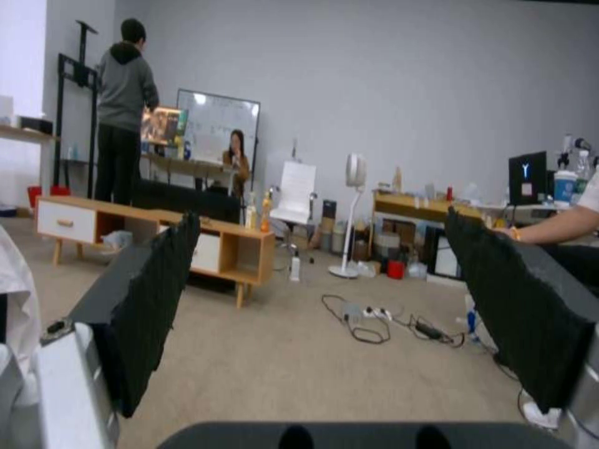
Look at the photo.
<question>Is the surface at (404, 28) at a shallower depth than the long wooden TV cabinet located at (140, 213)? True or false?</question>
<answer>False.</answer>
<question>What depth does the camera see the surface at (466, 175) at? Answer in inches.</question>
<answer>179.2in.</answer>
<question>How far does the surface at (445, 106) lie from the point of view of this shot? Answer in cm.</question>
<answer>457.6cm.</answer>
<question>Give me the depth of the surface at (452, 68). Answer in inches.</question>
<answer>179.1in.</answer>
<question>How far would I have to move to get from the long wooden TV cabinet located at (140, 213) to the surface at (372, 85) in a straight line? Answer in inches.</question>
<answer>148.3in.</answer>
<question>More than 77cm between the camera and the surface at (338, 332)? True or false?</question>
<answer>True.</answer>
